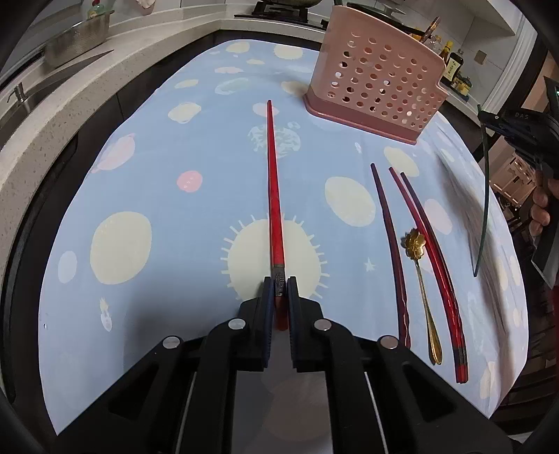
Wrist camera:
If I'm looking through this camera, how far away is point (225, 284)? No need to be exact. It's 5 in away.
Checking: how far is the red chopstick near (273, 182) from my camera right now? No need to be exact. Its depth is about 6 in.
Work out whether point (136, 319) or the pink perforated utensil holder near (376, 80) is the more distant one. The pink perforated utensil holder near (376, 80), it's more distant.
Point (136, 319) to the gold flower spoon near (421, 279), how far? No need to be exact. Just about 8 in.
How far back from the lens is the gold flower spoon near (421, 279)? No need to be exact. Looks like 6 in.
